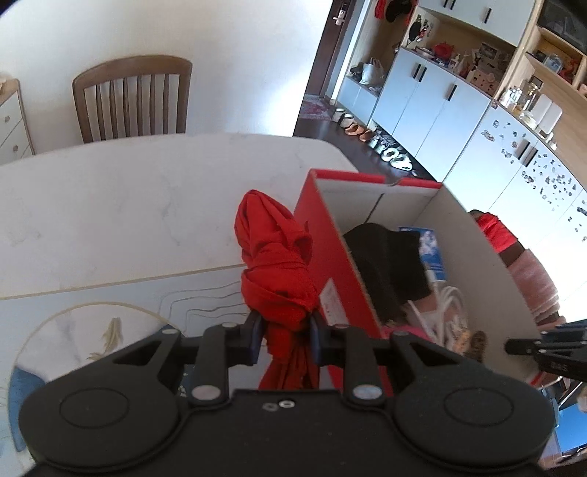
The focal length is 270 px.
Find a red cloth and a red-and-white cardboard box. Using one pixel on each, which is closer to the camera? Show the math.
Red cloth: pixel (278, 287), depth ≈ 12.4 cm
Red-and-white cardboard box: pixel (341, 191), depth ≈ 28.2 cm
Compare the depths: 12.4 < 28.2
Answer: red cloth
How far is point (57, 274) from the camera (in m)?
0.224
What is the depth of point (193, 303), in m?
0.254
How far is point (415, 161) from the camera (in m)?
2.047
